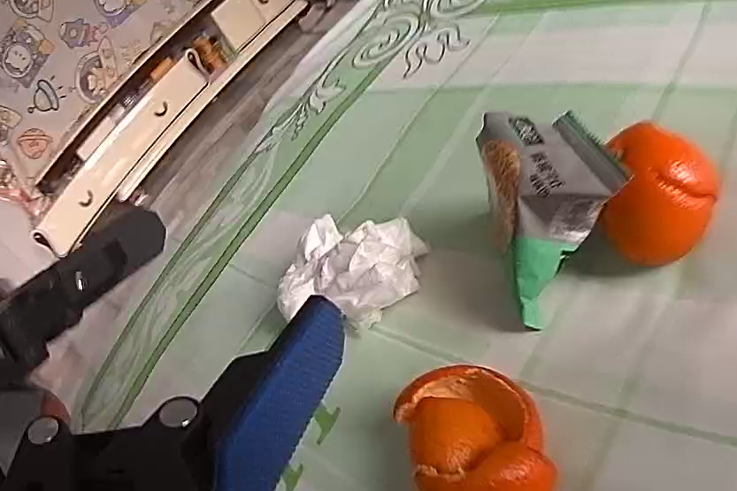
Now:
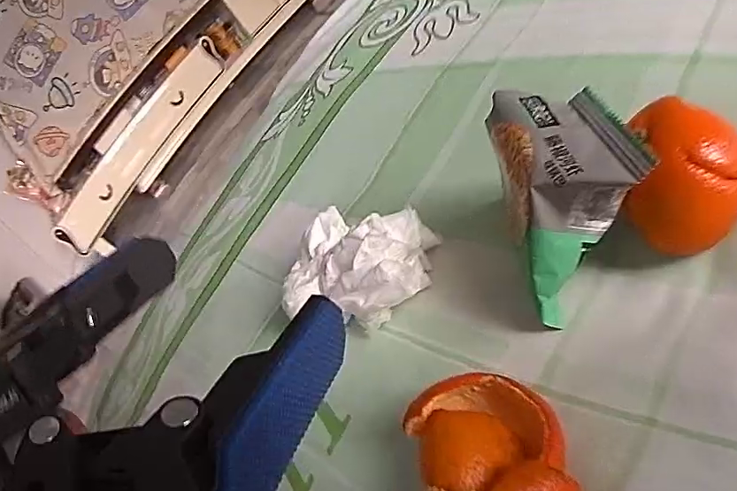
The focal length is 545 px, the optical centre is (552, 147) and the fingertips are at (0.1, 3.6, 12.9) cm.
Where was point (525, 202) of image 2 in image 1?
[512, 212]
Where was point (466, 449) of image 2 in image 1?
[453, 432]
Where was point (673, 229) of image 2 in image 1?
[644, 242]
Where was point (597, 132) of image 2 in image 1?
[578, 151]
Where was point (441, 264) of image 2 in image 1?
[429, 271]
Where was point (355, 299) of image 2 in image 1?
[349, 299]
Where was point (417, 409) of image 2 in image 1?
[407, 396]
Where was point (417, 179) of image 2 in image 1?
[409, 191]
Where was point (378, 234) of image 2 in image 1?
[372, 239]
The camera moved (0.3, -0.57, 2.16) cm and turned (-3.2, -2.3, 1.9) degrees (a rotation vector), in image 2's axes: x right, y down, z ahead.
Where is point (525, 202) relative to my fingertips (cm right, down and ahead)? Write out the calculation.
In image 1: (512, 212)
Lens distortion: small
Corrected for the turn = (512, 212) rotated by (3.2, 2.3, -1.9) degrees = (536, 182)
Shift in y = 182 − 202 = -20 px
Pixels from centre = 182 − 147 = 35 px
Depth = (focal length × move down − pixels from centre × move ahead) / shift = (545 × (-0.57) − 35 × 2.16) / (-20) = (-310.65 − 75.6) / (-20) = -386.25 / (-20) = 19.3 cm
Right of the camera = (x − centre x) × depth / focal length = (525 − 552) × 19.3 / 545 = -1.0 cm
Down from the camera = (y − centre y) × depth / focal length = (202 − 147) × 19.3 / 545 = 1.9 cm
From the fingertips = (right, down, depth) − fingertips = (-1.0, 1.9, 19.3) − (0.1, 3.6, 12.9) = (-1.1, -1.7, 6.4) cm
Is that point where the fingertips would close? no
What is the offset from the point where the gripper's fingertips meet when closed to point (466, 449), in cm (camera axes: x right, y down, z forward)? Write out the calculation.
In image 1: (453, 432)
Lens distortion: large, but it has little effect on this depth
Corrected for the turn = (453, 432) rotated by (3.2, 2.3, -1.9) degrees = (486, 395)
Shift in y = 395 − 449 = -54 px
Pixels from centre = 395 − 147 = 248 px
Depth = (focal length × move down − pixels from centre × move ahead) / shift = (545 × (-0.57) − 248 × 2.16) / (-54) = (-310.65 − 535.68) / (-54) = -846.33 / (-54) = 15.7 cm
Right of the camera ≈ -2.8 cm
Down from the camera ≈ 9.9 cm
From the fingertips = (right, down, depth) − fingertips = (-2.8, 9.9, 15.7) − (0.1, 3.6, 12.9) = (-2.9, 6.3, 2.8) cm
Is that point where the fingertips would close? no
